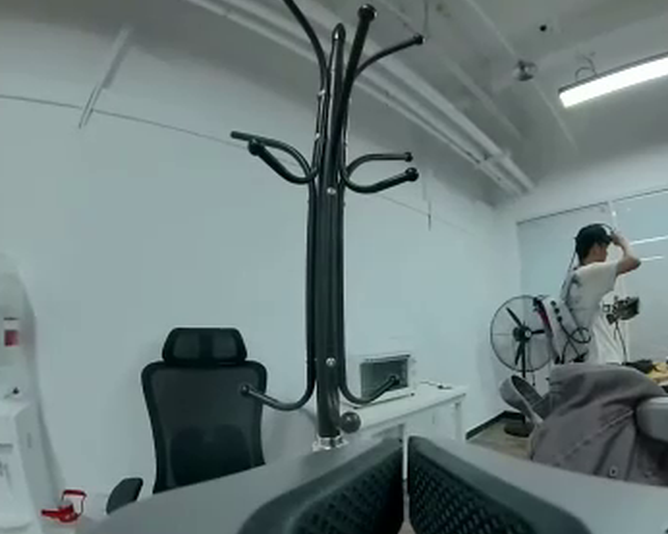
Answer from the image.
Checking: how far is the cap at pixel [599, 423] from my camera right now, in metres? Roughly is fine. about 0.12 metres
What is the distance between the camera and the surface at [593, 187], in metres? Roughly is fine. about 2.53 metres
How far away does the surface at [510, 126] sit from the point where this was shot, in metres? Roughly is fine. about 2.83 metres
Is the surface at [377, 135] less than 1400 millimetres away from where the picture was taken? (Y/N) N
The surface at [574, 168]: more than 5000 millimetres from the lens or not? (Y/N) N
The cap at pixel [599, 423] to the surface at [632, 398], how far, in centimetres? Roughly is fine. about 3 centimetres
